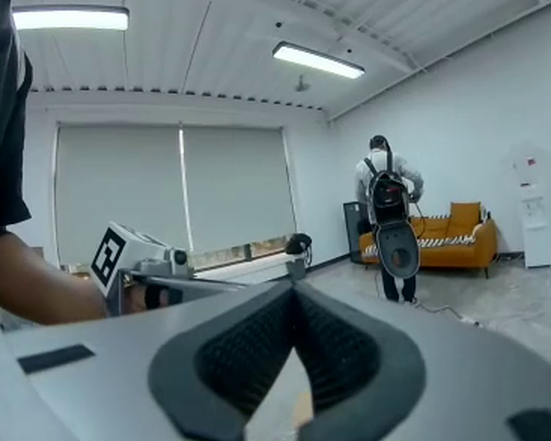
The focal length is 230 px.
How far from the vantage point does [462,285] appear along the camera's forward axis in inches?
75.23

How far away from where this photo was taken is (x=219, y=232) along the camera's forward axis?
3.381 m

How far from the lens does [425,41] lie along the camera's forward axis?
1.927 meters

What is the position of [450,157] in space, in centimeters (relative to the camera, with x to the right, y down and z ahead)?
(230.5, -75.3, 239.6)

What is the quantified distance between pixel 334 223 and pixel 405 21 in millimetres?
3355

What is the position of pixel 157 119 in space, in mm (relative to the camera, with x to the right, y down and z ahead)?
(-1725, -1370, 2879)

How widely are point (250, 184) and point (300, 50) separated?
2221mm

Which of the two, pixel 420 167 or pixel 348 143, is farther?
pixel 348 143

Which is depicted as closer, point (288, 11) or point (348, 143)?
point (288, 11)

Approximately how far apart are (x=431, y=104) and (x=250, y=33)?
256.0 cm

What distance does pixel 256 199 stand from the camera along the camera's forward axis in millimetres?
3651

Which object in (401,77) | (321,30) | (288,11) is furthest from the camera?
(401,77)

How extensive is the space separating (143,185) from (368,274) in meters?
3.337

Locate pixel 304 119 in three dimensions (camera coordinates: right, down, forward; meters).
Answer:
(0.528, -1.867, 3.911)

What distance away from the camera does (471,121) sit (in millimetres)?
2033

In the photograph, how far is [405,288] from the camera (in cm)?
190.5

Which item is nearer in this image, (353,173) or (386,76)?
(386,76)

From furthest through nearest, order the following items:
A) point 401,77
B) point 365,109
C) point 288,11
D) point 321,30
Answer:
1. point 365,109
2. point 401,77
3. point 321,30
4. point 288,11

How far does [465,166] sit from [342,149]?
7.347 feet

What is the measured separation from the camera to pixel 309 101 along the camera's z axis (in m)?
3.599

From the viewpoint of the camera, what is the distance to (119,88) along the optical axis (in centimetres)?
237.0

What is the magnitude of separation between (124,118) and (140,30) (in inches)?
56.49

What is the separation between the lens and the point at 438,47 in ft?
6.346
